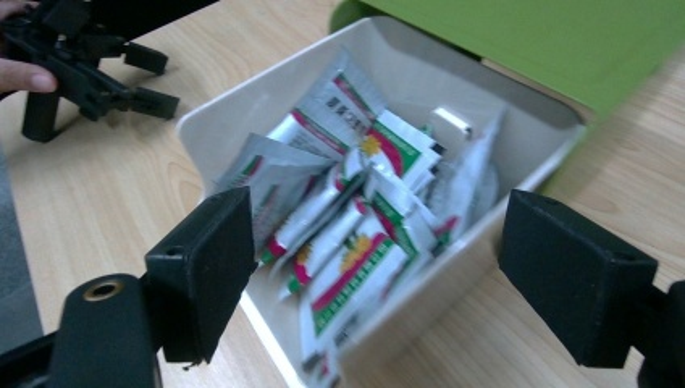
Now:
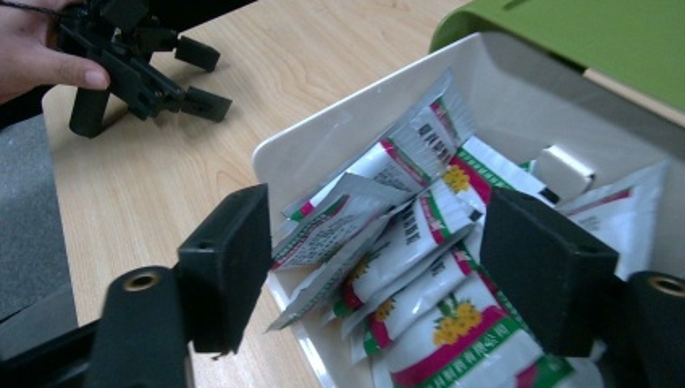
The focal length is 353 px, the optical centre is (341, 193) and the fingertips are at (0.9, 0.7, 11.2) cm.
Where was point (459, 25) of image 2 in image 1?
[352, 11]
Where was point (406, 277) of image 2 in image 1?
[318, 222]
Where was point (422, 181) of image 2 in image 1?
[340, 149]
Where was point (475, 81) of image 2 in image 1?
[375, 60]
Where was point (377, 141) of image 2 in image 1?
[288, 112]
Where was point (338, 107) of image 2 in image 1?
[252, 84]
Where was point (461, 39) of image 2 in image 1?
[353, 23]
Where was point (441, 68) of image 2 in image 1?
[340, 48]
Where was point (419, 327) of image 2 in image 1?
[331, 263]
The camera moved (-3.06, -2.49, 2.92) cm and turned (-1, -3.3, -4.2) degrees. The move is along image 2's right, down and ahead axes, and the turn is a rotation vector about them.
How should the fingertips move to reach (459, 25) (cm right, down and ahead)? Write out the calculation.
In image 1: (352, 11)
Lens distortion: small
Without the rotation = (352, 11) rotated by (1, 3.3, 4.2) degrees = (386, 4)
Parallax in x = 386 - 459 = -73 px
Pixels from centre = 386 - 341 = 45 px
Depth = (focal length * move right - pixels from centre * move ahead) / parallax = (353 * (-3.06) - 45 * 2.92) / (-73) = (-1080.18 - 131.4) / (-73) = -1211.58 / (-73) = 16.6 cm
Right of the camera = (x - centre x) * depth / focal length = (459 - 341) * 16.6 / 353 = 5.5 cm
Down from the camera = (y - centre y) * depth / focal length = (25 - 193) * 16.6 / 353 = -7.9 cm
Offset = (right, down, depth) - fingertips = (5.5, -7.9, 16.6) - (0.9, 0.7, 11.2) = (4.6, -8.6, 5.4) cm
Between the fingers? no
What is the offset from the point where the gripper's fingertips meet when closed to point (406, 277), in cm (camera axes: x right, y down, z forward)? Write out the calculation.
In image 1: (318, 222)
Lens distortion: small
Without the rotation = (318, 222) rotated by (1, 3.3, 4.2) degrees = (337, 215)
Parallax in x = 337 - 406 = -69 px
Pixels from centre = 337 - 341 = -4 px
Depth = (focal length * move right - pixels from centre * move ahead) / parallax = (353 * (-3.06) - (-4) * 2.92) / (-69) = (-1080.18 - (-11.68)) / (-69) = -1068.5 / (-69) = 15.5 cm
Right of the camera = (x - centre x) * depth / focal length = (406 - 341) * 15.5 / 353 = 2.9 cm
Down from the camera = (y - centre y) * depth / focal length = (277 - 193) * 15.5 / 353 = 3.7 cm
Offset = (right, down, depth) - fingertips = (2.9, 3.7, 15.5) - (0.9, 0.7, 11.2) = (2.0, 3.0, 4.3) cm
Between the fingers? no
